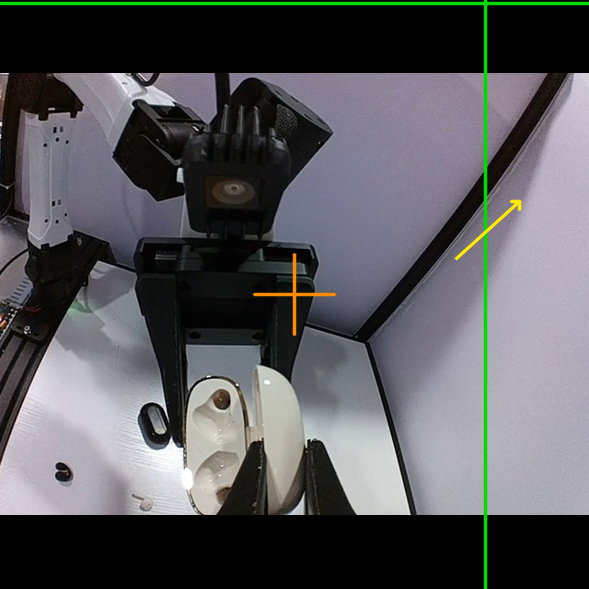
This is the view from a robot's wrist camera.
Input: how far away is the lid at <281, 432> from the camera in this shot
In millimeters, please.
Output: Approximately 92 millimeters
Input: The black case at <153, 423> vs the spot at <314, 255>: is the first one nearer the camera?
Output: No
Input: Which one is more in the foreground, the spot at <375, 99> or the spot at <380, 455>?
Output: The spot at <375, 99>
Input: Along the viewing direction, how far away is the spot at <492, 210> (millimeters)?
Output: Approximately 597 millimeters
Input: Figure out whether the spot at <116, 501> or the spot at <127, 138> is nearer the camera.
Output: The spot at <127, 138>
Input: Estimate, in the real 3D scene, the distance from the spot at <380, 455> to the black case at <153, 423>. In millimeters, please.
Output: Approximately 454 millimeters
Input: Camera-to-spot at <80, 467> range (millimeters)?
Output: Approximately 321 millimeters
